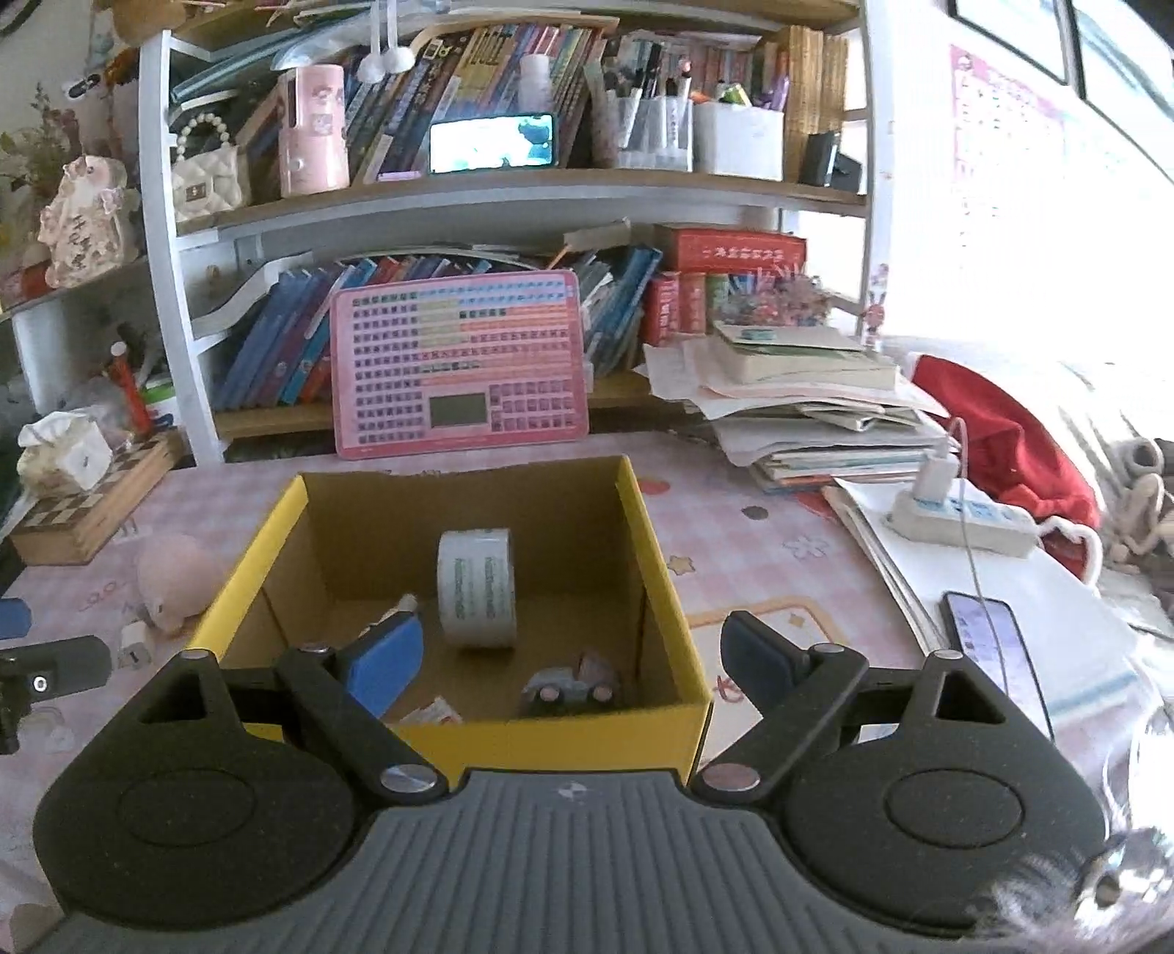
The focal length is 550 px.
What's the camera depth reading for the phone located at (991, 646)?
309 millimetres

Exceeds 74 millimetres in width: the tape roll located at (478, 588)? Return a boolean.
false

The small white plug located at (136, 646) and the power strip located at (962, 521): which is further from the camera?
the power strip

Please report the distance between the lens and the tape roll located at (478, 588).
329 millimetres

nearer the camera? the pink plush located at (177, 580) or the yellow cardboard box located at (643, 530)
the yellow cardboard box

